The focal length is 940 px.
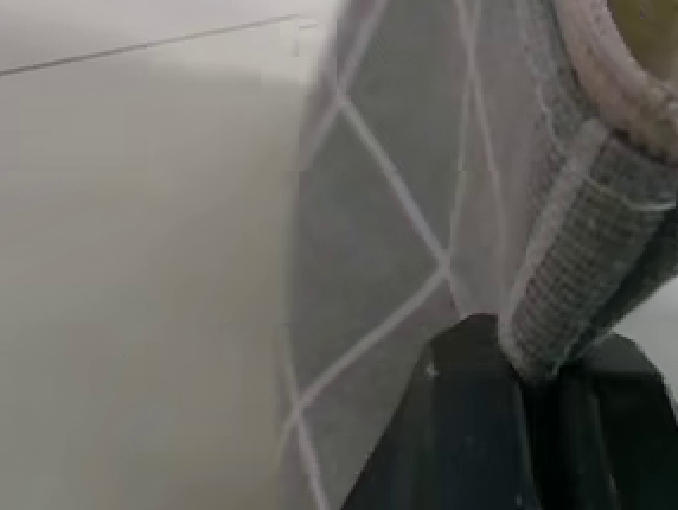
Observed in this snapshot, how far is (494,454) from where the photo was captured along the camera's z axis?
0.215ft

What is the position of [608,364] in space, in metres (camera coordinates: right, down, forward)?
(0.021, 0.009, 0.072)

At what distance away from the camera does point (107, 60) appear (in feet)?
1.013

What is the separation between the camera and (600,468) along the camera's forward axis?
0.064m

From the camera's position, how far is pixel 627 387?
69 mm

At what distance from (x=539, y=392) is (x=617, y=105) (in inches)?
0.96

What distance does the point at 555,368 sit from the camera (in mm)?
74

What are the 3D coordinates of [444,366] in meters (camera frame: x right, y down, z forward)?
(0.008, 0.009, 0.073)

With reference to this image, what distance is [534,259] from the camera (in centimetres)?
7.2

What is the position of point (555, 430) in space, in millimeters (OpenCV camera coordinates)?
(16, 13, 69)

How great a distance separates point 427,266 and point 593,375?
57 mm

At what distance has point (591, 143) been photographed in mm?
64

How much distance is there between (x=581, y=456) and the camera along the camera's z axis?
2.56 inches

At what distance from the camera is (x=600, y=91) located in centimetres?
6.4
